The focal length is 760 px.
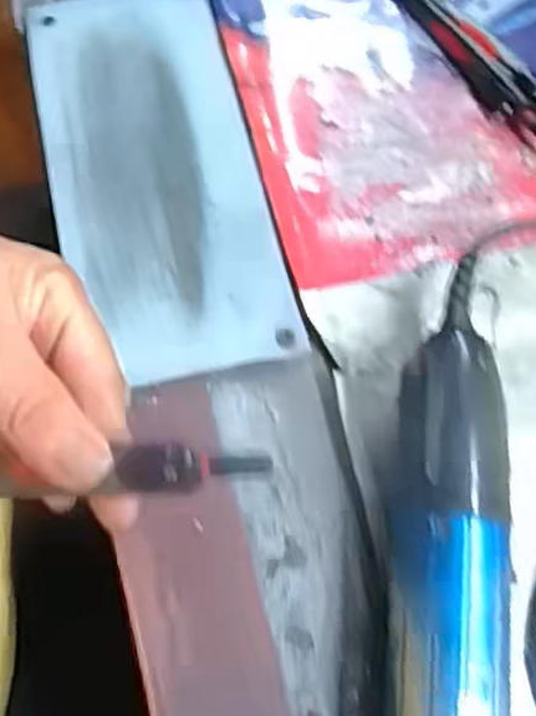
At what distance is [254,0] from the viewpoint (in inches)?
14.29

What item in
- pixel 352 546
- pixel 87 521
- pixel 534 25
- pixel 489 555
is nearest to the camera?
pixel 489 555

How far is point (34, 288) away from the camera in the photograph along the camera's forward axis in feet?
0.786

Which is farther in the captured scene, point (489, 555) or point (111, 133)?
point (111, 133)

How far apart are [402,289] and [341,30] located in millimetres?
135

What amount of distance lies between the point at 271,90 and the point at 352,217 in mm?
75

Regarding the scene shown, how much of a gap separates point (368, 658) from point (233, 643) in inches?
1.95

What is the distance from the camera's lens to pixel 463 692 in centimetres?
28.0

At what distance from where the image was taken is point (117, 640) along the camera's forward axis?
0.477m

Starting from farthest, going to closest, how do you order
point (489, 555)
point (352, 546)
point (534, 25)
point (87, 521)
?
point (87, 521) → point (534, 25) → point (352, 546) → point (489, 555)

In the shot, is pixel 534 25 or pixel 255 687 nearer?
pixel 255 687

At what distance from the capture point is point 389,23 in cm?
37.2

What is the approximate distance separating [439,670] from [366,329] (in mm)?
124

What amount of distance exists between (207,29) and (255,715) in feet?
0.945

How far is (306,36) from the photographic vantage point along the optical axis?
36.0cm

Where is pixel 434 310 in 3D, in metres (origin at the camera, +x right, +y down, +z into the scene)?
(0.070, -0.025, 0.343)

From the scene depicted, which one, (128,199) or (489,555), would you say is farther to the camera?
(128,199)

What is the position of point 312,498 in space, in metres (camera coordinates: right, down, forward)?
(0.015, 0.050, 0.323)

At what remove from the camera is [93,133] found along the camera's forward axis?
332 millimetres

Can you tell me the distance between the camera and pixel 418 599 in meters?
0.289

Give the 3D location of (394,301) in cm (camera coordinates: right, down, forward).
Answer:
(5.3, -2.8, 34.3)

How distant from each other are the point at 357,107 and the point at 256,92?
0.049 meters

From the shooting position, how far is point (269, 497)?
32.0 centimetres
